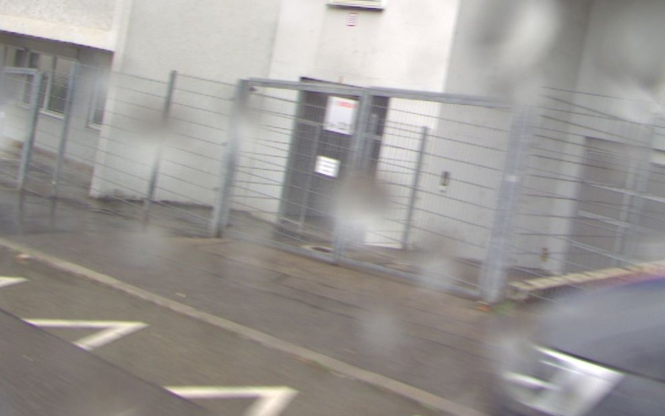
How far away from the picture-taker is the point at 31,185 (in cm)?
1260

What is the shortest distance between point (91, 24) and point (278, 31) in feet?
12.2

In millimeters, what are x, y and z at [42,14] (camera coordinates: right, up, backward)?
(-6235, 4147, -15932)

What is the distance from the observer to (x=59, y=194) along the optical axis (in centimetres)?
1227

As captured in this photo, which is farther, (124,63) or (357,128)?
(124,63)

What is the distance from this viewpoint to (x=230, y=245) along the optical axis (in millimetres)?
8913

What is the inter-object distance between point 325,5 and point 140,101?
398cm

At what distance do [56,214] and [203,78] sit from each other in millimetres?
3731

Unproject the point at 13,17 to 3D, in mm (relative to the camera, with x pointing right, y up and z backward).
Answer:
(-7213, 4288, -16843)

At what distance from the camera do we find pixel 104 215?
1100 cm

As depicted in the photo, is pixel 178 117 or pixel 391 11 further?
pixel 178 117

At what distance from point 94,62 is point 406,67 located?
934 centimetres

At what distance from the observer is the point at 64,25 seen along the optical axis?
1540 centimetres

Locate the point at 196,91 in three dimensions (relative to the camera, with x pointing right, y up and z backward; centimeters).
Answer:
(-265, 227, -1403)

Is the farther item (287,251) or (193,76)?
(193,76)

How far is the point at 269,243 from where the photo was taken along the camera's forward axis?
8.85 meters

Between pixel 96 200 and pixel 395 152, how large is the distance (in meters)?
5.67

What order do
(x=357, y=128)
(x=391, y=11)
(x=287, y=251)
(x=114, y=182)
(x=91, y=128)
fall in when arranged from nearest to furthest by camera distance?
(x=357, y=128) → (x=287, y=251) → (x=391, y=11) → (x=114, y=182) → (x=91, y=128)

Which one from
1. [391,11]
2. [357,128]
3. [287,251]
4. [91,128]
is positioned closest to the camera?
[357,128]

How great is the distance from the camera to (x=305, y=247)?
8.88 metres

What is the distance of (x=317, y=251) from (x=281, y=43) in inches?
268

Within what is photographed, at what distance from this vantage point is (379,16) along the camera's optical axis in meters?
12.6

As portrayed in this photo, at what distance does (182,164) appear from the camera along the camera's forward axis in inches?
559
